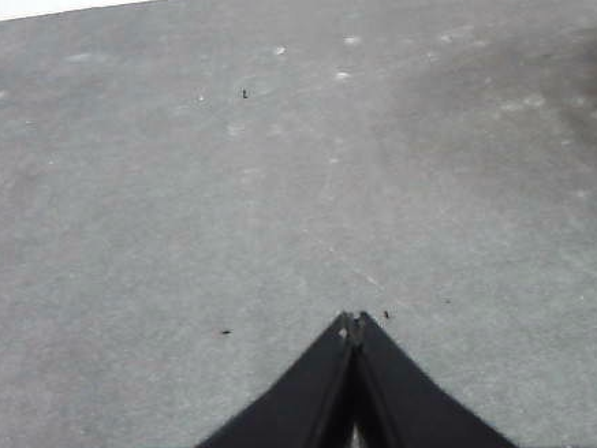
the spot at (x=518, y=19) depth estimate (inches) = 20.6
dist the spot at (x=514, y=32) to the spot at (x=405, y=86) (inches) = 5.1
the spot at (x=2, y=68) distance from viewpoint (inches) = 23.2
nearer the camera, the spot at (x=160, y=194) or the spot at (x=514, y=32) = spot at (x=160, y=194)
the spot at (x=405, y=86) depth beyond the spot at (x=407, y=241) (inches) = 5.5
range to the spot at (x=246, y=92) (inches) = 19.0
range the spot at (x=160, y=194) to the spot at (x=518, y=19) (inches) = 13.7
